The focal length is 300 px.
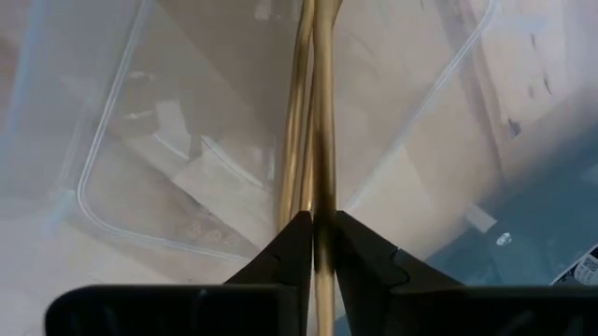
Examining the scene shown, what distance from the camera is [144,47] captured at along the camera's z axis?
10.1cm

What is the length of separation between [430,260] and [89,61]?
0.219m

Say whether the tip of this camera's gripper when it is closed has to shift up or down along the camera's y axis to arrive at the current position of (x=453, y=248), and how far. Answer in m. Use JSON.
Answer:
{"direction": "down", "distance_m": 0.036}

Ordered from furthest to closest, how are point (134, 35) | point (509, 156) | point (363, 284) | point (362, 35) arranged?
1. point (509, 156)
2. point (362, 35)
3. point (134, 35)
4. point (363, 284)

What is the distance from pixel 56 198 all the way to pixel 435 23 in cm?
16.9

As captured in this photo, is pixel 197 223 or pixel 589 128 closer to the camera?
pixel 197 223

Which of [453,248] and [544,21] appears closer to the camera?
[544,21]

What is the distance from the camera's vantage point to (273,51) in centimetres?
11.3

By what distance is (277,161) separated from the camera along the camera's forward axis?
137 mm

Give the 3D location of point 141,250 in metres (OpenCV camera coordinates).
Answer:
(-0.074, 0.038, 0.143)

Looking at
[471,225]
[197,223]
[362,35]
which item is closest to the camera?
[362,35]

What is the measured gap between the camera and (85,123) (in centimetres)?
10.8

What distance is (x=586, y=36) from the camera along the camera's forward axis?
148 millimetres

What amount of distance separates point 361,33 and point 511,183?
0.148 m

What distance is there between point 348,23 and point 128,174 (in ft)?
0.345

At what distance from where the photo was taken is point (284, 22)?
10.9cm

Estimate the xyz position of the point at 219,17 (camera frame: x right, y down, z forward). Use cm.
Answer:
(-2.6, -5.2, 10.2)

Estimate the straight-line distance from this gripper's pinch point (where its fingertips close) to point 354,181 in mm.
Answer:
52

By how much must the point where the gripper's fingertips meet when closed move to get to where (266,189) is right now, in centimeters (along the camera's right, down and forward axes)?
(-2.5, -0.9, 3.5)

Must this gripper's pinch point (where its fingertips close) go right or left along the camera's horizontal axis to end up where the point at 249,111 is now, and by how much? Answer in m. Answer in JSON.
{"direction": "left", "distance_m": 0.029}

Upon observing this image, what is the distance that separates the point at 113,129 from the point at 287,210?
0.081 m

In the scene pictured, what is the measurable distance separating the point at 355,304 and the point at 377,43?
0.320ft

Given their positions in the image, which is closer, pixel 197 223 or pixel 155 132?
pixel 155 132

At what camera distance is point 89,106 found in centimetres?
10.6

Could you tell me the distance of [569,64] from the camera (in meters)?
0.154

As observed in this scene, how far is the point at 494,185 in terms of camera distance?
0.619 feet

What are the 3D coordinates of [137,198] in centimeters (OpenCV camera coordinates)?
(-6.8, 1.2, 12.9)
